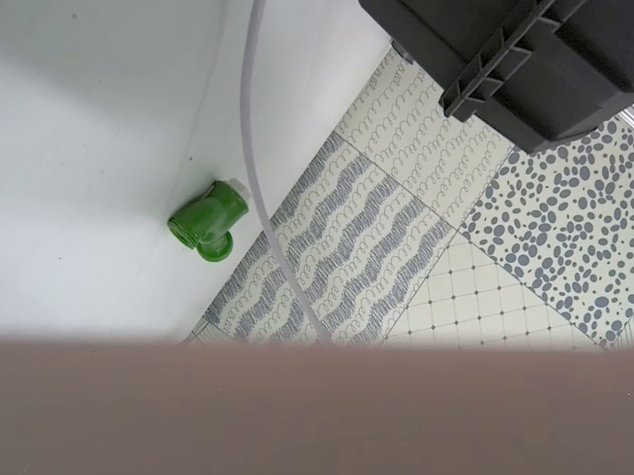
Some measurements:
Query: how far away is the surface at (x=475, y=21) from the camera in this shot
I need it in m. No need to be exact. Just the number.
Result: 0.27
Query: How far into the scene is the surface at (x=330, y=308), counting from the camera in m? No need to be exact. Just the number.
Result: 0.78
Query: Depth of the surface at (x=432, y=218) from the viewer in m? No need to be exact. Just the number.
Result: 0.78
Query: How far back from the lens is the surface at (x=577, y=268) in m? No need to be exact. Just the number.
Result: 0.78
